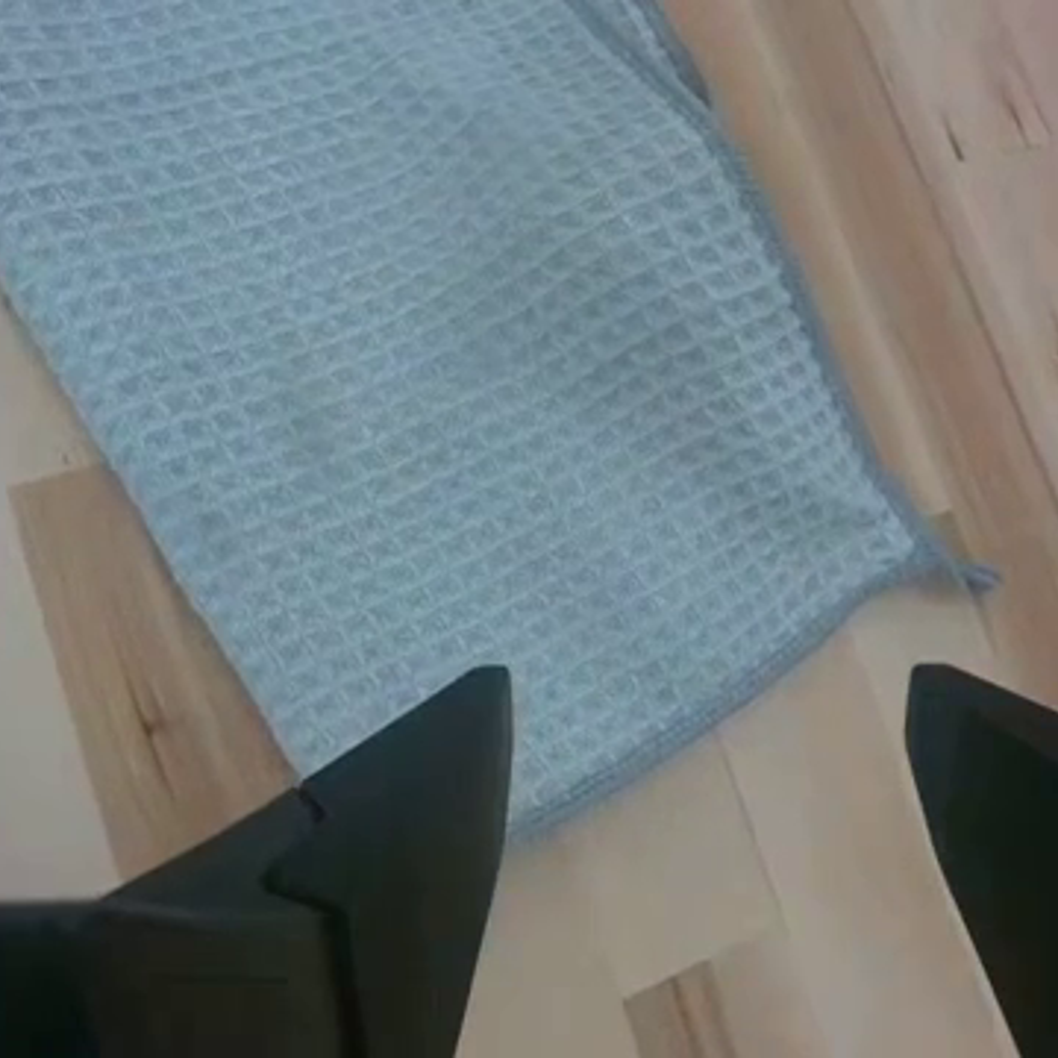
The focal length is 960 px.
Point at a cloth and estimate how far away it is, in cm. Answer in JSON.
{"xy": [371, 230], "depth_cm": 24.0}
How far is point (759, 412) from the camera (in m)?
0.256
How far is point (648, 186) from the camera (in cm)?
26.2
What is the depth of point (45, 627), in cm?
20.3
